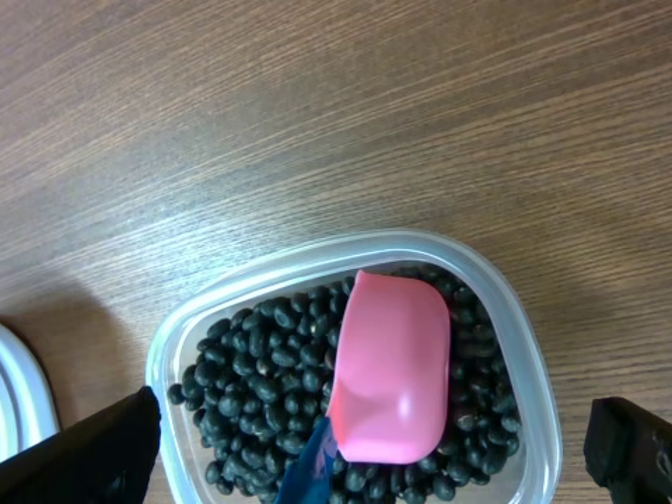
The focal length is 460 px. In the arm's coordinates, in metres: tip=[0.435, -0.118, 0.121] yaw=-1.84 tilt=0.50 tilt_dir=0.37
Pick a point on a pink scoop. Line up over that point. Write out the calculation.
Pink scoop: at (389, 387)
Where the gripper would land: (447, 337)
Offset right in the picture ≈ -0.017 m
Offset up in the picture ≈ -0.014 m
Picture right, in the arm's axes = (cos(yaw), sin(yaw)) = (cos(-1.84), sin(-1.84)) = (-0.266, -0.964)
Picture up, in the arm's axes = (-sin(yaw), cos(yaw)) = (0.964, -0.266)
Move = offset right * picture right + offset up * picture up = -0.017 * (-0.266, -0.964) + (-0.014) * (0.964, -0.266) = (-0.009, 0.020) m
Goal = tip + move = (0.435, -0.118) + (-0.009, 0.020) = (0.426, -0.098) m
Length of the move = sqrt((-0.009)^2 + 0.020^2) = 0.022 m
Already lined up (within 0.02 m)? 0.022 >= 0.02, so no
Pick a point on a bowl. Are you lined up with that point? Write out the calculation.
Bowl: at (315, 263)
Where the gripper would land: (447, 337)
Offset right in the picture ≈ -0.049 m
Offset up in the picture ≈ 0.027 m
Picture right, in the arm's axes = (cos(yaw), sin(yaw)) = (cos(-1.84), sin(-1.84)) = (-0.266, -0.964)
Picture up, in the arm's axes = (-sin(yaw), cos(yaw)) = (0.964, -0.266)
Move = offset right * picture right + offset up * picture up = -0.049 * (-0.266, -0.964) + 0.027 * (0.964, -0.266) = (0.039, 0.040) m
Goal = tip + move = (0.435, -0.118) + (0.039, 0.040) = (0.474, -0.078) m
Length of the move = sqrt(0.039^2 + 0.040^2) = 0.056 m
Lined up (within 0.02 m)? 0.056 >= 0.02, so no
